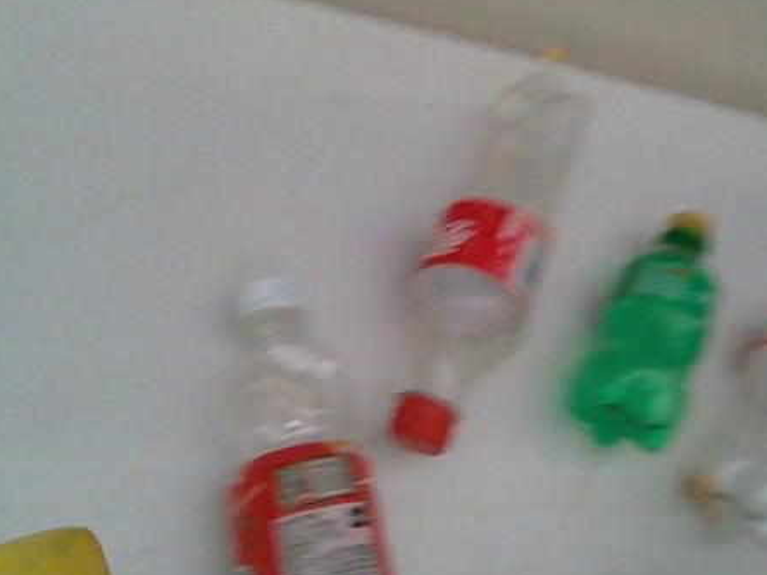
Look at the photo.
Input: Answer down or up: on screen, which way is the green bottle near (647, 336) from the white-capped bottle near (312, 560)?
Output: up
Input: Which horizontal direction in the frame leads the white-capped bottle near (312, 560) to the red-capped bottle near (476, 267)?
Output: right
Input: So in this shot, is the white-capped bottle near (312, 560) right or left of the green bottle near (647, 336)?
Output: left
